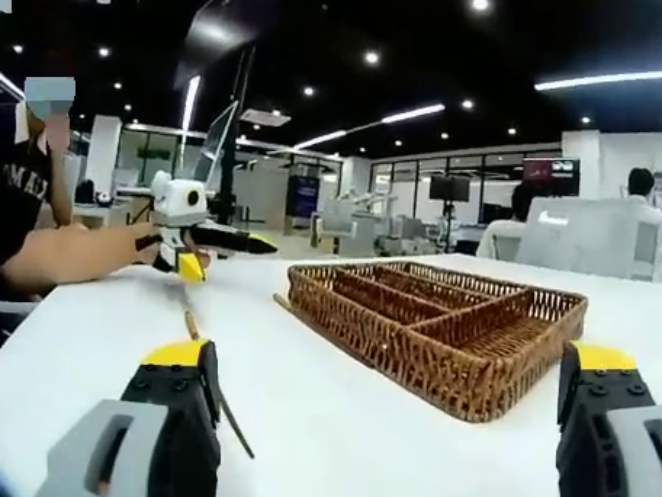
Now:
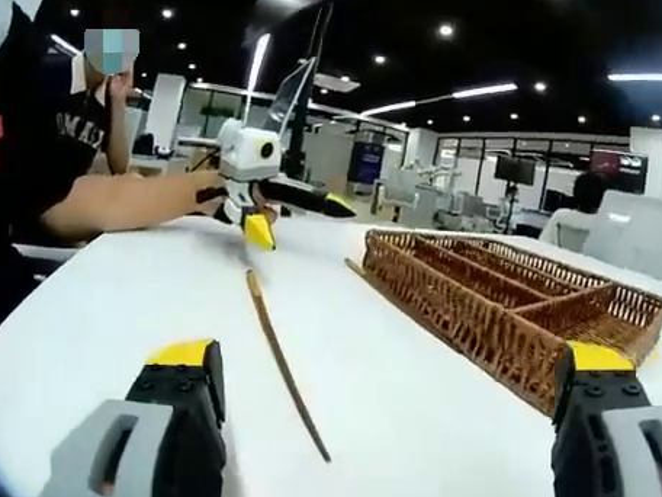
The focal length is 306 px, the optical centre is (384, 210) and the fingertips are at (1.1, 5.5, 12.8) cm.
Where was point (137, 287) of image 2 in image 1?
[94, 331]
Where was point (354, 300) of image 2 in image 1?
[281, 332]
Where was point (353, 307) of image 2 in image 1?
[280, 338]
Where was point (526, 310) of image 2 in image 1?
[425, 324]
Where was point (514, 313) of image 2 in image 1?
[410, 328]
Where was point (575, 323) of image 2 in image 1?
[489, 330]
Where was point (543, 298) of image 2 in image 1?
[446, 312]
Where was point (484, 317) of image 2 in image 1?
[384, 334]
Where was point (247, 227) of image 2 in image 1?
[181, 265]
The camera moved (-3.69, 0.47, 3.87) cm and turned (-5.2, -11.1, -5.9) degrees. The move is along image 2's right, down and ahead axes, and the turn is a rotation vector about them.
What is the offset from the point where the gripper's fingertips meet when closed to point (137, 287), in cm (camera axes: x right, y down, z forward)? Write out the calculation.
Same point in image 1: (94, 331)
Lens distortion: too large to triangulate
Estimated depth ≈ 20.6 cm
Right of the camera ≈ -22.8 cm
Down from the camera ≈ 7.1 cm
Offset = (right, down, depth) − fingertips = (-22.8, 7.1, 20.6) − (1.1, 5.5, 12.8) = (-23.9, 1.6, 7.8) cm
Between the fingers? no
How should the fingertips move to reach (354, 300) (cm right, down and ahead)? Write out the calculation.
Same point in image 1: (281, 332)
Lens distortion: too large to triangulate
Estimated depth ≈ 31.7 cm
Right of the camera ≈ -3.2 cm
Down from the camera ≈ 9.6 cm
Offset = (right, down, depth) − fingertips = (-3.2, 9.6, 31.7) − (1.1, 5.5, 12.8) = (-4.3, 4.1, 18.9) cm
Between the fingers? no
